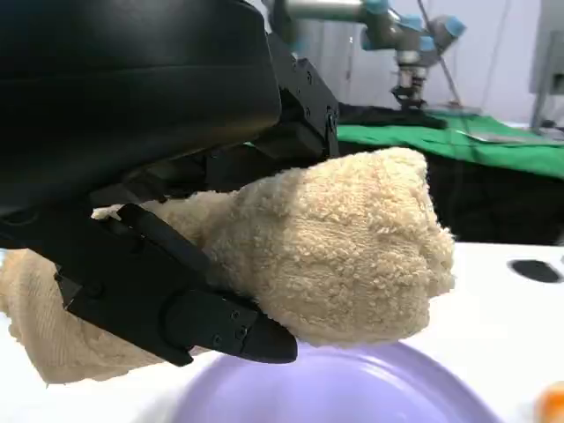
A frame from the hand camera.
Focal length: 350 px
> In this image, is the spot at (386, 380) over 60 cm away from the camera? Write 1 for yes and 0 for no.
0
> So is the plate at (352, 391) further from the camera than 16 cm, would you say? Write 1 for yes and 0 for no.
1
> Need the farther of the spot at (293, 398) and the towel at (344, 256) from the camera. Tell me briefly.
The farther one is the spot at (293, 398).
> depth of the spot at (437, 150)
Answer in cm. Tell me briefly.
Roughly 76.5 cm from the viewpoint.
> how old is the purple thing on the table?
there's no way to tell its age from this photo.
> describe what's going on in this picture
a black robot gripper is holding a bunched-up beige cloth above a white table with a round purple dish on it. in the blurry background there's a green surface with something black below it, plus what looks like another robot arm. a bit of something orange shows at the right edge.
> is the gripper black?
yes, it's black
